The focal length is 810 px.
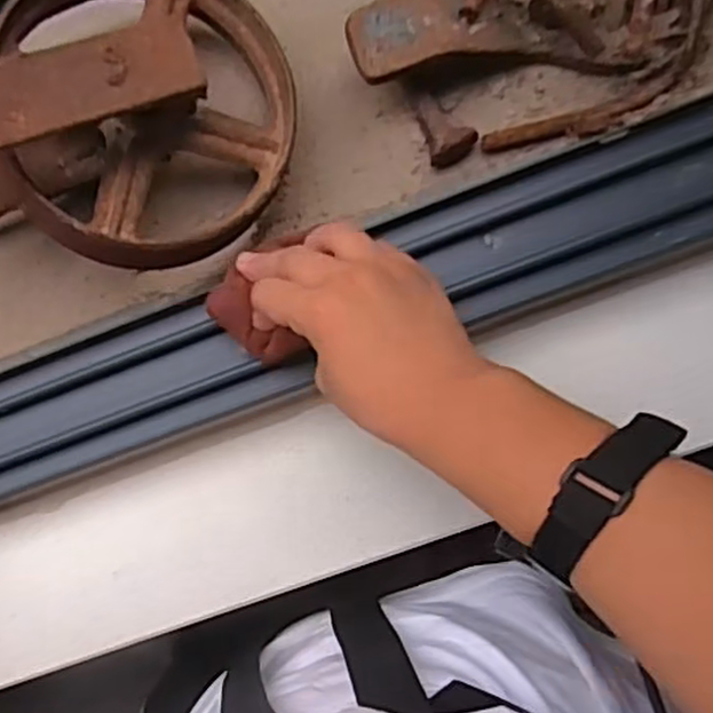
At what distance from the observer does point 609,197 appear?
50.7 cm

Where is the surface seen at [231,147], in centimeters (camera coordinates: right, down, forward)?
(-7.5, -12.3, 49.0)

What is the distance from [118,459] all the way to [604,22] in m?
0.398

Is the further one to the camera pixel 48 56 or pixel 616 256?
pixel 616 256

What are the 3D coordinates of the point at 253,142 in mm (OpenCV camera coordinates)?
(-62, -125, 492)

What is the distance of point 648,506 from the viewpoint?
32.7 cm

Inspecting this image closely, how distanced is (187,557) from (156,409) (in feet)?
0.314

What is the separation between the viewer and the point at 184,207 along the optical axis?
522 millimetres

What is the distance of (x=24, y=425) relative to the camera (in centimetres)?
50.1

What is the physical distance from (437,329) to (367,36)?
0.193m

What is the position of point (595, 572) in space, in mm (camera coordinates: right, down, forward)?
(96, 88, 335)

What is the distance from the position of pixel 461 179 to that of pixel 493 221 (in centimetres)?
3.6

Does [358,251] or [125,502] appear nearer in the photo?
[358,251]

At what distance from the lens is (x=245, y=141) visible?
19.29 inches

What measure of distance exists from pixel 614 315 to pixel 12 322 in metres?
0.374

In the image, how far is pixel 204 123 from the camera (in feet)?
1.588

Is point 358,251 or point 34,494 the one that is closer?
point 358,251

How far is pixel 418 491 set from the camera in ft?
1.594

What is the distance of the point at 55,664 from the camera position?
1.589ft

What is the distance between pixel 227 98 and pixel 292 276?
16.4 cm

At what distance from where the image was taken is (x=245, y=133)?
0.489 meters
